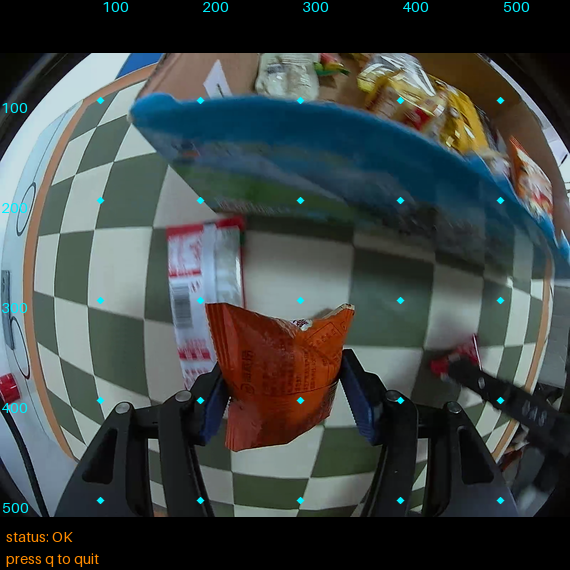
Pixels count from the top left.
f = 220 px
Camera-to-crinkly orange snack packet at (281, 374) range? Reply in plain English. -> The crinkly orange snack packet at (281, 374) sits 88 mm from the camera.
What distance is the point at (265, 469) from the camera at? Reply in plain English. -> The point at (265, 469) appears at a camera distance of 166 mm.
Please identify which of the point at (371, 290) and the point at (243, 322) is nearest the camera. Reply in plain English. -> For the point at (371, 290) versus the point at (243, 322), closer to the camera is the point at (243, 322).
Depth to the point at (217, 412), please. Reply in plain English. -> From the lens, the point at (217, 412) is about 79 mm away.
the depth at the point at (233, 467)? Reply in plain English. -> The z-distance from the camera to the point at (233, 467) is 164 mm.
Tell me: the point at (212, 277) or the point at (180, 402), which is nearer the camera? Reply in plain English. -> Looking at the point at (212, 277) and the point at (180, 402), the camera sits closer to the point at (180, 402).
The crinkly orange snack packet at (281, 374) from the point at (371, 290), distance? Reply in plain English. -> The 3D distance between the crinkly orange snack packet at (281, 374) and the point at (371, 290) comes to 104 mm.
